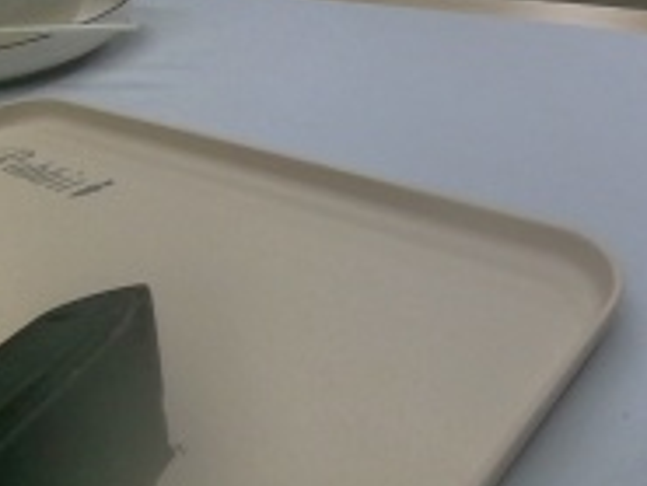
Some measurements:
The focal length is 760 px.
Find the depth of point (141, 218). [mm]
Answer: around 338 mm
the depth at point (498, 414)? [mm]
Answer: around 204 mm
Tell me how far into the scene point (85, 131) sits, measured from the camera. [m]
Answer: around 0.432 m
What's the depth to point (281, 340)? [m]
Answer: around 0.251 m
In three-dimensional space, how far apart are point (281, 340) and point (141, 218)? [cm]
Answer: around 11.5 cm
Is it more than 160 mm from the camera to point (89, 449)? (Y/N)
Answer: N
